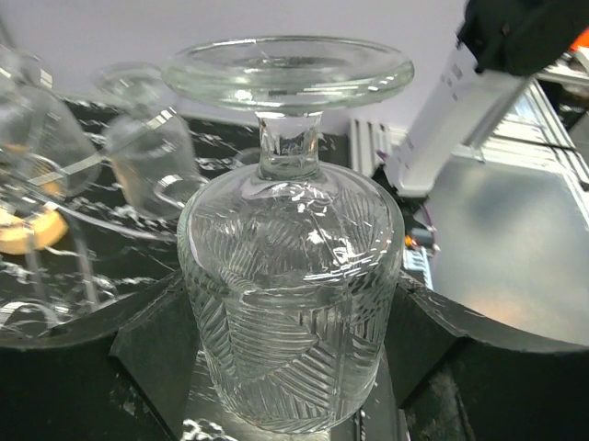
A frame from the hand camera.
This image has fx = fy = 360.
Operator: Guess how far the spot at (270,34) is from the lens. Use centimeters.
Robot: 67.6
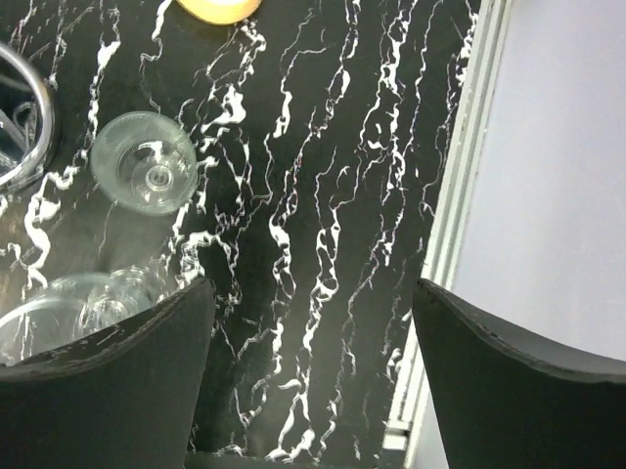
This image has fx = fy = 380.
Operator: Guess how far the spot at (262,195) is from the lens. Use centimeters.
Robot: 40.4
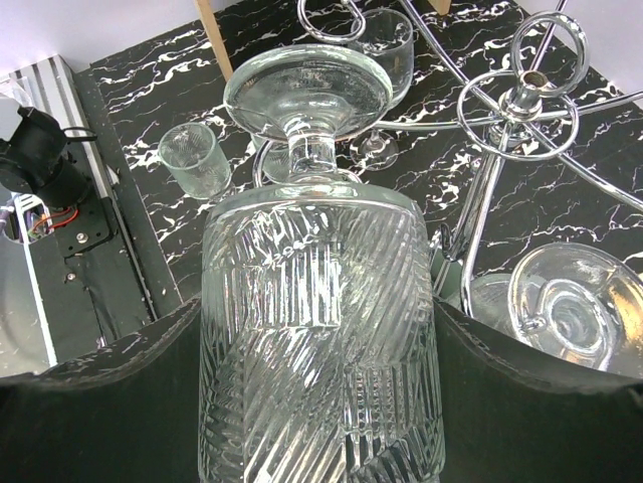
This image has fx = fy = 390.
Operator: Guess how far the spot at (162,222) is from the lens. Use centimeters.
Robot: 54.9
